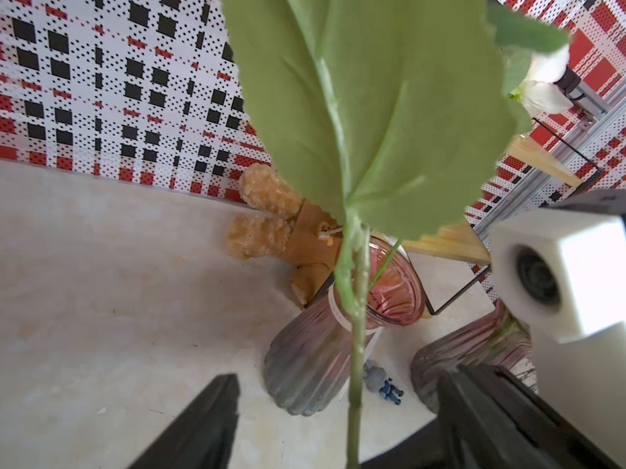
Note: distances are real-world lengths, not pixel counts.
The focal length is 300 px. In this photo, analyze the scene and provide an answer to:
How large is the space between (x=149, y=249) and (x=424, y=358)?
0.444m

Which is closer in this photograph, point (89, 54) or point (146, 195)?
point (89, 54)

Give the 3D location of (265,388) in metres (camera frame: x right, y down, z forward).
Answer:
(-0.057, 0.181, 0.391)

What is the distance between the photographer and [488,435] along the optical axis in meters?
0.067

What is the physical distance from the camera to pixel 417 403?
0.465 meters

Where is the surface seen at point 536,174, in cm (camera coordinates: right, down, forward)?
(57.9, -14.6, 72.4)

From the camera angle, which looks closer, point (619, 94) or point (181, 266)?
point (181, 266)

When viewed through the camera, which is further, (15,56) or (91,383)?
(15,56)

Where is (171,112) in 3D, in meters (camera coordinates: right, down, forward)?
(-0.219, -0.179, 0.477)

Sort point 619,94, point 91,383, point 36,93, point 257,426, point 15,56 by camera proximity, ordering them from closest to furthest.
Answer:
point 91,383, point 257,426, point 15,56, point 36,93, point 619,94

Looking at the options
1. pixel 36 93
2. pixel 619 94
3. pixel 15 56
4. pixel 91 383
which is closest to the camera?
pixel 91 383

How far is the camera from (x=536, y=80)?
280 mm

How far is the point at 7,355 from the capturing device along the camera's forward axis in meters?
0.315

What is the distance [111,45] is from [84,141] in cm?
15.7

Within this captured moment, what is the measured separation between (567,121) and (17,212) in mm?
1010

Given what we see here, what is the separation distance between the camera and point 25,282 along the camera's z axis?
1.179 ft

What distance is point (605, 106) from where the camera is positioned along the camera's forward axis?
0.590 m

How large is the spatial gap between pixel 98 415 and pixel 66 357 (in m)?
0.067

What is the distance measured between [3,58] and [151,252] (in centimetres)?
27.6

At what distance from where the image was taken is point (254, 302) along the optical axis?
463 millimetres

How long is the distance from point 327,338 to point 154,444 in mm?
250

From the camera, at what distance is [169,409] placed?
339 millimetres

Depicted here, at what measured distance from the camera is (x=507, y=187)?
0.766 meters
